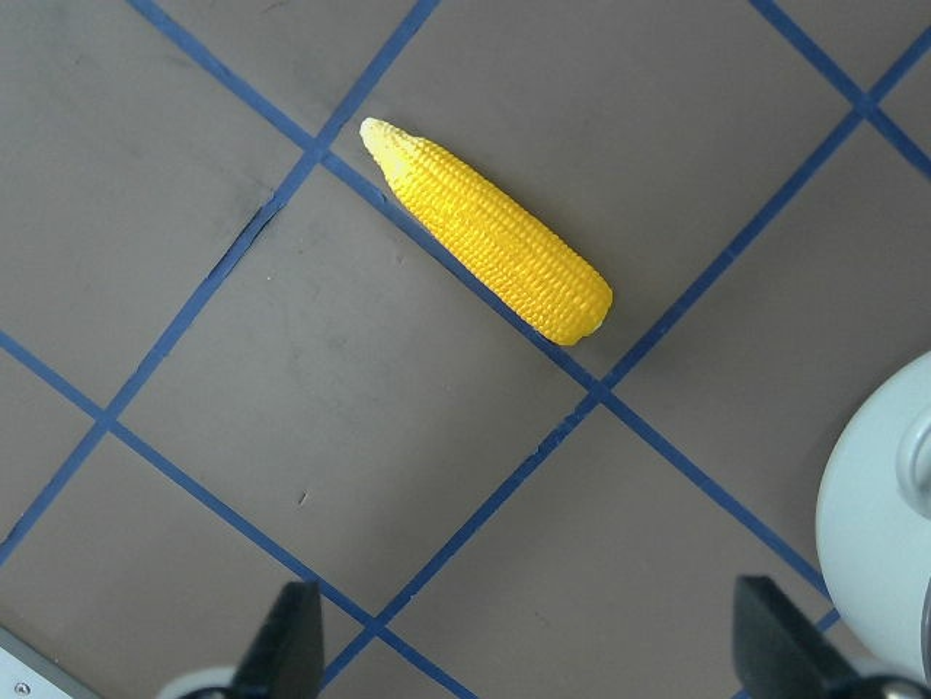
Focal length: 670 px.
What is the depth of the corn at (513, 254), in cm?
39.3
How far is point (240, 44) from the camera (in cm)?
41.0
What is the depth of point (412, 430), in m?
0.460
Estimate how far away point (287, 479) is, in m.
0.470
